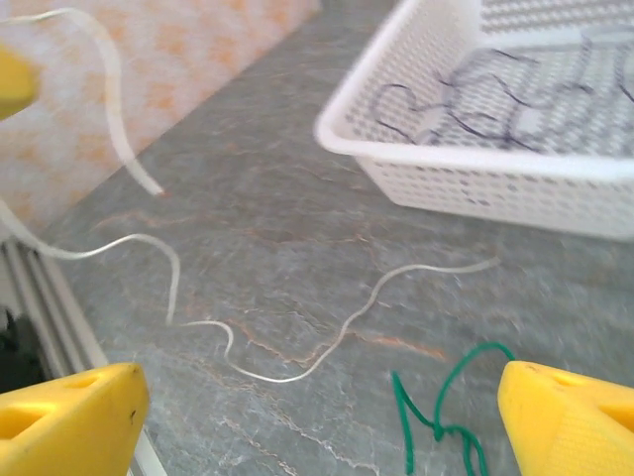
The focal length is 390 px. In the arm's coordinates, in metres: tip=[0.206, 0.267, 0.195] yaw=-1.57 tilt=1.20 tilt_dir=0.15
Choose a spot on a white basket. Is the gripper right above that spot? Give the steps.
White basket: at (573, 190)
Going straight down, the gripper lands: below the image
Error right in the image ~ 0.119 m
Error up in the image ~ 0.138 m
Image right, in the arm's axes = (cos(yaw), sin(yaw)) = (cos(-1.57), sin(-1.57)) = (0.001, -1.000)
Image up, in the arm's axes = (-sin(yaw), cos(yaw)) = (1.000, 0.001)
Move = error right * image right + error up * image up = 0.119 * (0.001, -1.000) + 0.138 * (1.000, 0.001) = (0.138, -0.119) m
New position = tip + move = (0.206, 0.267) + (0.138, -0.119) = (0.344, 0.148) m
Length of the move = sqrt(0.138**2 + (-0.119)**2) = 0.182 m
Lined up (within 0.02 m)? 0.182 >= 0.02, so no
